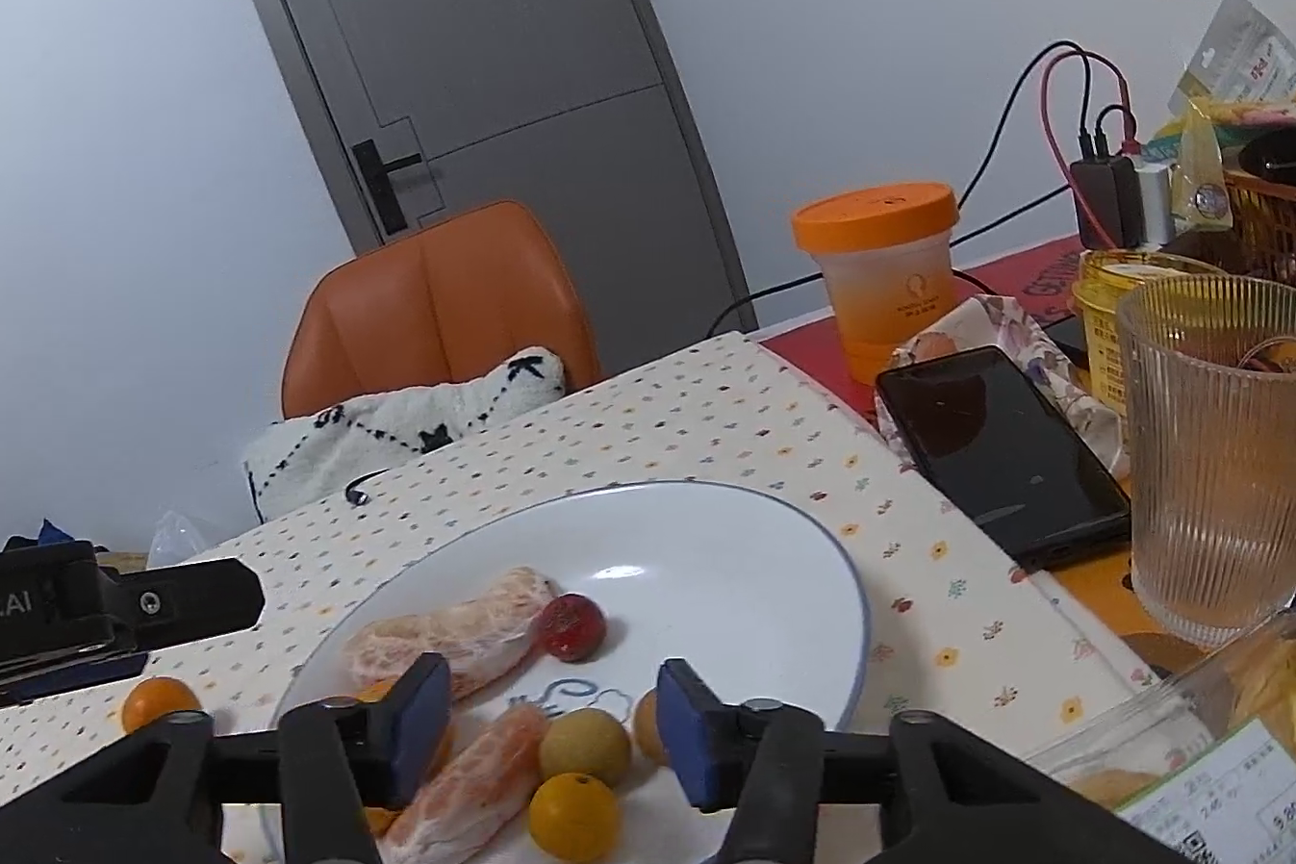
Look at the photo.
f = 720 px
[request] Is the dull yellow-green round fruit at (583, 745) too wide for the robot's fingers, which open to 5 cm? Return JSON.
[reply] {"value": false}
[request] Would the robot find the small dark red berry-like fruit at (571, 625) too wide for its fingers, which open to 1 cm? Return JSON.
[reply] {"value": true}
[request] what's the camera-frame offset from the dull yellow-green round fruit at (583, 745) to the small dark red berry-like fruit at (571, 625) (left/right, up/down, forward/back)? Use cm. Positive means left and down and forward. Return JSON.
[reply] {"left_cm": 0.2, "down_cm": -2.5, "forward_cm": 6.3}
